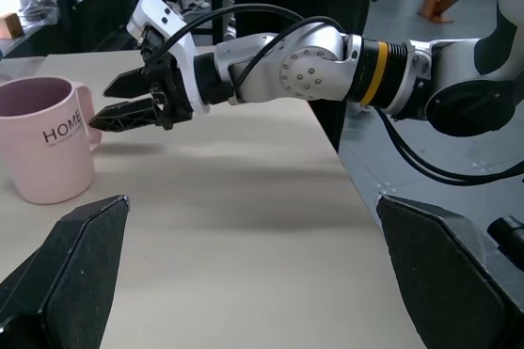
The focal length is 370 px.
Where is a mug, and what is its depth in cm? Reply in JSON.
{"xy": [36, 117], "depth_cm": 29.3}
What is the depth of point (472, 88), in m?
0.293
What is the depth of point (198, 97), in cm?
33.9
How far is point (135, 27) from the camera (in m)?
0.326
